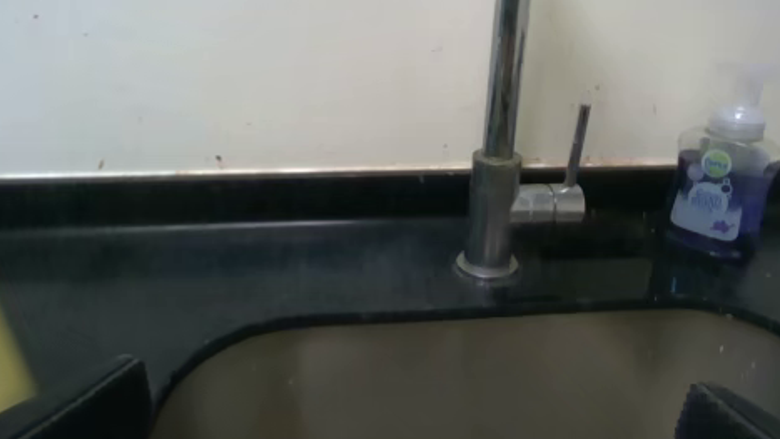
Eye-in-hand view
### If the faucet's image x-coordinate (increasing rightward) were mistakenly reported using the soap bottle seen at x=729, y=159's, would the value be too small or too large?
too large

### A crop window is centered on the soap bottle seen at x=729, y=159. To re-center it on the faucet, which way should it slide, left or right?
left

